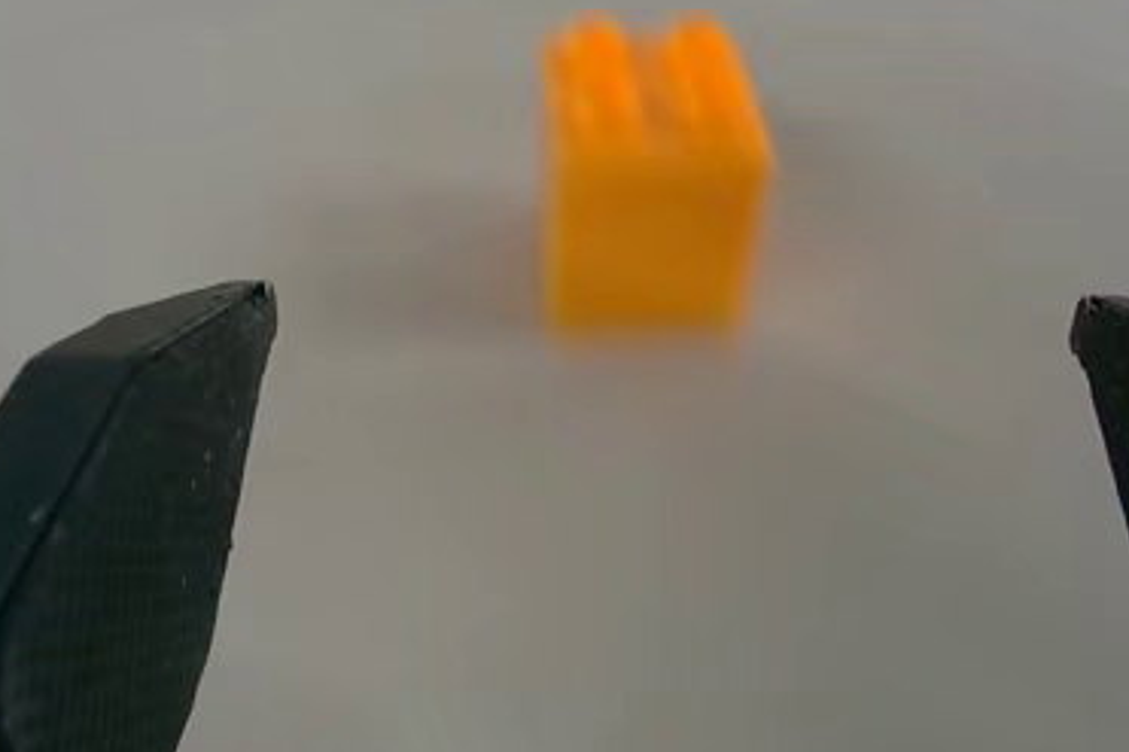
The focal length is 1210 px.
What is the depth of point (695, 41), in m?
0.200
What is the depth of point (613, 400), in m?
0.185
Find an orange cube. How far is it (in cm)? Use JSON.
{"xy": [658, 144], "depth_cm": 18.0}
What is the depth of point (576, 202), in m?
0.184
